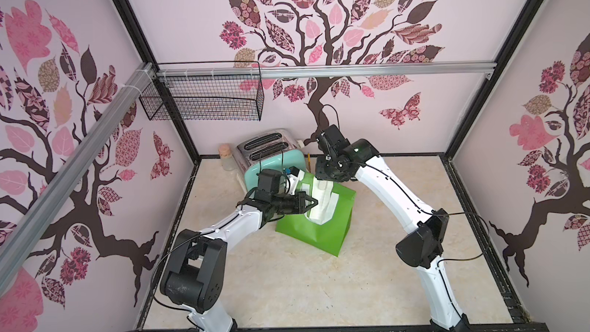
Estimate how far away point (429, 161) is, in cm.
120.7
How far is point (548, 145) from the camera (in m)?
0.766
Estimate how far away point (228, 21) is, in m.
0.835
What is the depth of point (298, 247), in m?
0.940
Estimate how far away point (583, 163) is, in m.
0.667
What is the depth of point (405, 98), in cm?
107.4
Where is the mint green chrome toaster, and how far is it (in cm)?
(278, 149), 100.4 cm
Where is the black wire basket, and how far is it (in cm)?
(165, 98), 97.8 cm
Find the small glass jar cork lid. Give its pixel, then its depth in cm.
(226, 150), 110.5 cm
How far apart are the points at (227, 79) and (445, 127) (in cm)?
93.4
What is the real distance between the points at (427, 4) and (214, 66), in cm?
71.3
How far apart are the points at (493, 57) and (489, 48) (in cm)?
3.3
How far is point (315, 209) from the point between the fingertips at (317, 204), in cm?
1.9
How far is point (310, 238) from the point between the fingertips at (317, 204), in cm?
12.0
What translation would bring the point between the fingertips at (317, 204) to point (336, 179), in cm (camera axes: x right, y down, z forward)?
5.6, -8.2, -9.3
